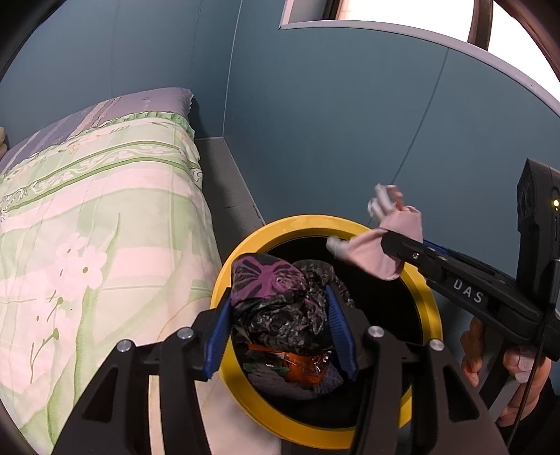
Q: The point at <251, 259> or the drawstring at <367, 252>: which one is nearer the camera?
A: the point at <251, 259>
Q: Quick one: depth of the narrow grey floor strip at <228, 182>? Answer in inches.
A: approximately 46.8 in
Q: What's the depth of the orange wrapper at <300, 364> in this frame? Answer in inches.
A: approximately 11.9 in
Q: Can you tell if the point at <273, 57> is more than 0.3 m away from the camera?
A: yes
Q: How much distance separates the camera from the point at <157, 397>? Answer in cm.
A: approximately 12.6 cm
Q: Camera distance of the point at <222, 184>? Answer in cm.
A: approximately 117.1 cm
